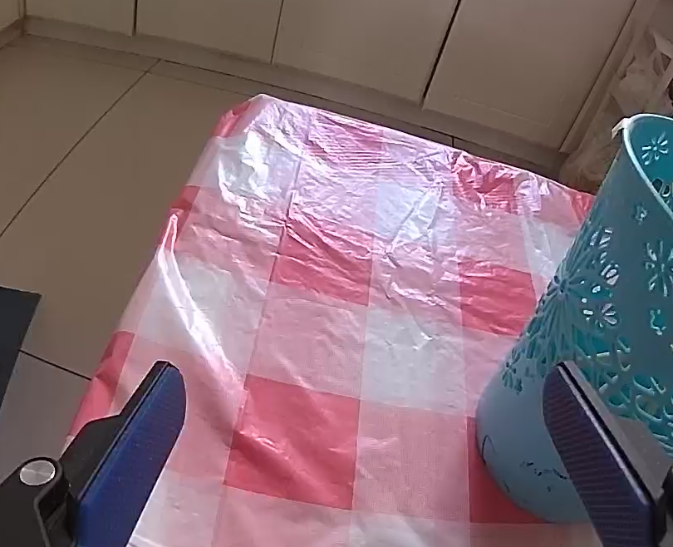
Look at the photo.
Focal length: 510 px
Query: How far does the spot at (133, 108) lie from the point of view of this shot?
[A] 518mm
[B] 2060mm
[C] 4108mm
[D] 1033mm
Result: D
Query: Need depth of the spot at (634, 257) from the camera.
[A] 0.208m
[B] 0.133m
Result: B
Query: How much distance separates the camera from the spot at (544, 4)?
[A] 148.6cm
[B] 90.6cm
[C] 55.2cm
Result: B
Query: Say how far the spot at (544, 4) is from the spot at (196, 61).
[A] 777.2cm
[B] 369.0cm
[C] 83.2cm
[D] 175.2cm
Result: C
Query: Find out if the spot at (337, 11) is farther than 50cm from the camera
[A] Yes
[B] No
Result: A
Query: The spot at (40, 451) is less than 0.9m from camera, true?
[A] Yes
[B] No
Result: A
